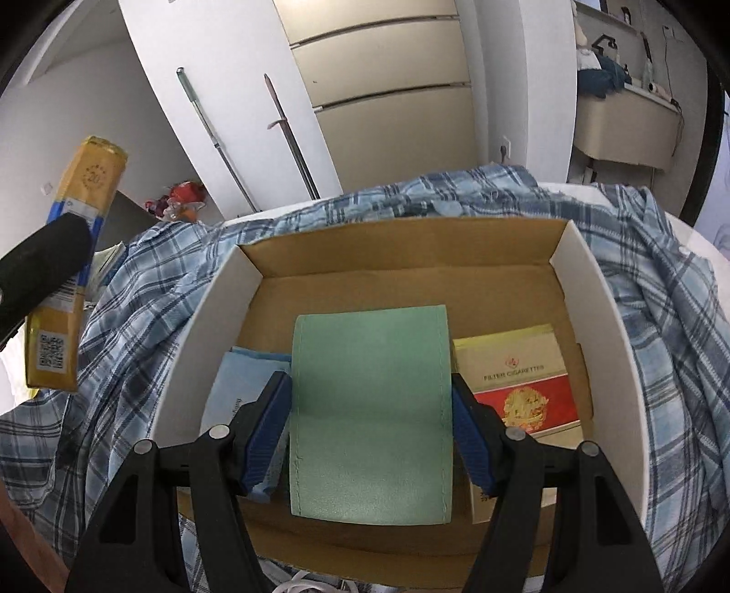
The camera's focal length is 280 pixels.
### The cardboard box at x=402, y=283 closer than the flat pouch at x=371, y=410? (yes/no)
No.

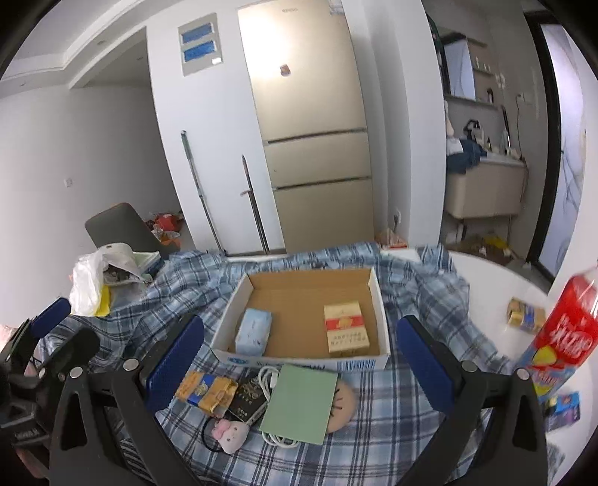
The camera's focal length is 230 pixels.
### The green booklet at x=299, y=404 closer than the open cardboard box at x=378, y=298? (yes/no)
Yes.

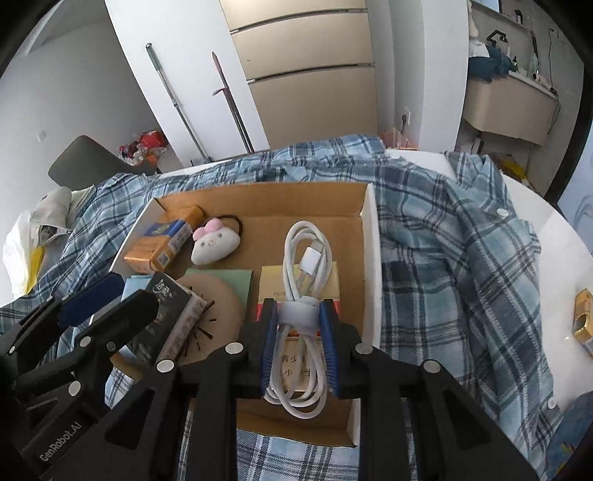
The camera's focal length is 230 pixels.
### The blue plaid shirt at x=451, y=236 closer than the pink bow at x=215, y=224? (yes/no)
Yes.

